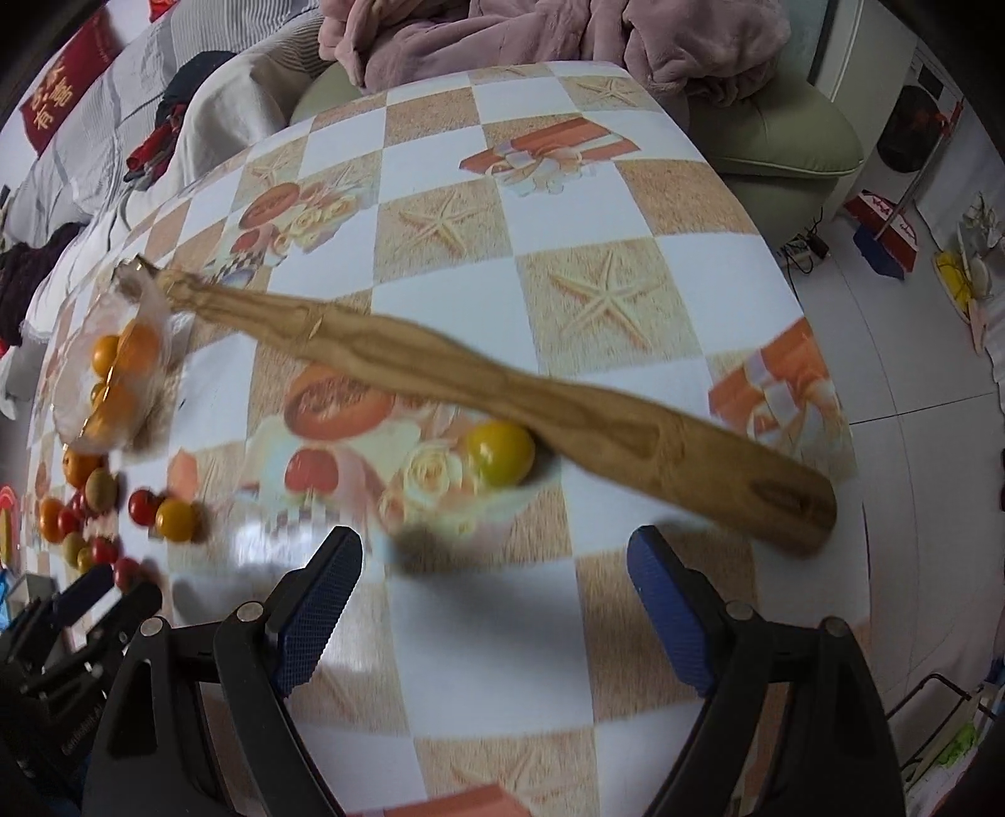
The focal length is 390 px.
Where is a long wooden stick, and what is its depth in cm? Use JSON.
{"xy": [502, 390], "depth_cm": 13.0}
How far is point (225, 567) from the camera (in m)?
0.13
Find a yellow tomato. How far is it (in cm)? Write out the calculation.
Pixel: (500, 453)
Edge pixels: (487, 420), (518, 484)
Size in pixels = √((518 - 487)² + (484 - 420)²) = 71 px
Real size ≈ 2.2 cm
Distance = focal length · real size / size in pixels = 390 · 2.2 / 71 = 12.1 cm
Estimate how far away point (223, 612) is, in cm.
12.8
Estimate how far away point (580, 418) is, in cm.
12.4
